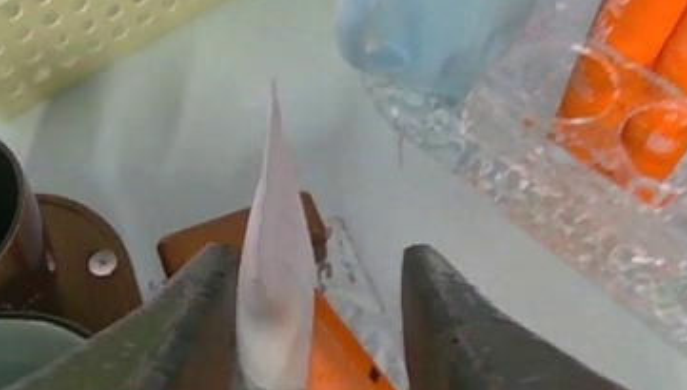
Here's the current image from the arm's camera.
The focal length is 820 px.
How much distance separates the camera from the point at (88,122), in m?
Approximately 0.407 metres
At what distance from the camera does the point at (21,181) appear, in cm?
Approximately 25.9 centimetres
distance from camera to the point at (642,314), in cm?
Approximately 36.1 centimetres
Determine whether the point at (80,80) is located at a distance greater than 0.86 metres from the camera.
Nope
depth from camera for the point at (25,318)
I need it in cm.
Approximately 23.7 centimetres
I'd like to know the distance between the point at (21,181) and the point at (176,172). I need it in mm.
Approximately 136 millimetres
